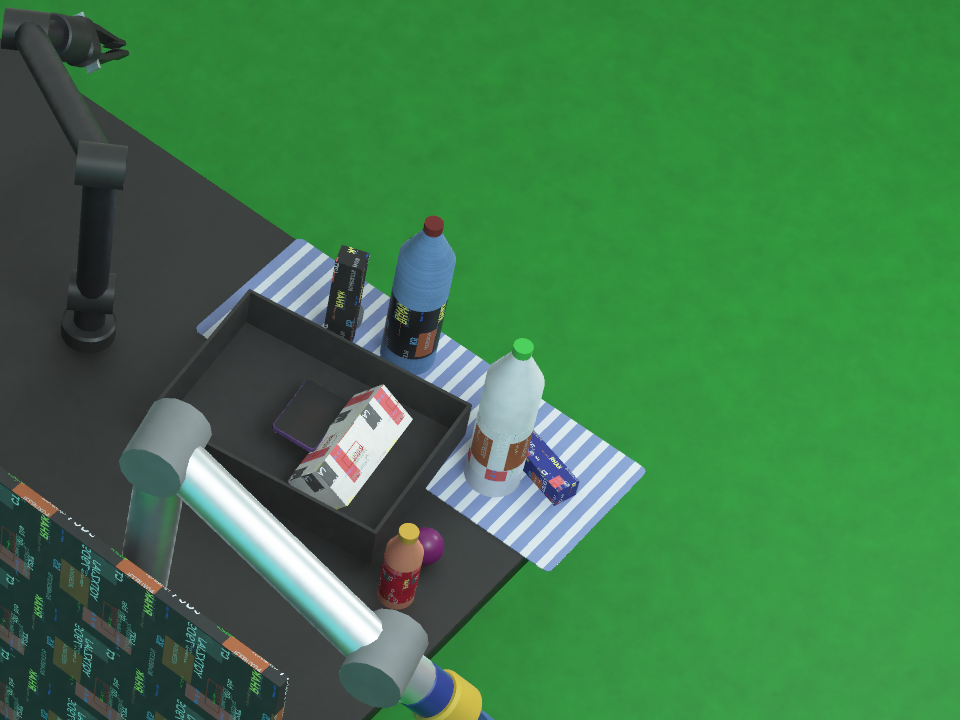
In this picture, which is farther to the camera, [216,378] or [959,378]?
[959,378]

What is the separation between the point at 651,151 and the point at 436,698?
2397 millimetres

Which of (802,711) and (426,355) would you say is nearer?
(426,355)

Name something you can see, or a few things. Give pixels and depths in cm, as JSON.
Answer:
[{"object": "phone", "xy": [309, 415], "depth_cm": 511.2}]

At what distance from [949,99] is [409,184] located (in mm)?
1178

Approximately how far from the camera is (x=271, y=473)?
200.62 inches

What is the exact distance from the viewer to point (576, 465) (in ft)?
17.05

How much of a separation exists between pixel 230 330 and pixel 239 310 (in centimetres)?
3.5

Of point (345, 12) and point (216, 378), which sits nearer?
point (216, 378)

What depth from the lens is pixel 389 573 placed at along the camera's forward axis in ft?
16.13

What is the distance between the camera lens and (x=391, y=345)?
5.23 m

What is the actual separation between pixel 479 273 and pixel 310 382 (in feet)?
4.14

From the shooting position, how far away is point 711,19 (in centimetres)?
693.6

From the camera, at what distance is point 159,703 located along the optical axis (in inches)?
182.02

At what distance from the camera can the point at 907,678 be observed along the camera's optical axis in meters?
5.94

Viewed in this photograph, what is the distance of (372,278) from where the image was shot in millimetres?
6349

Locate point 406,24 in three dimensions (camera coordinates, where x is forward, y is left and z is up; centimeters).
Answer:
(679.6, 14.9, 68.0)

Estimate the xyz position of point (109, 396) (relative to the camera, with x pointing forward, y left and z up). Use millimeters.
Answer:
(5151, 569, -56)
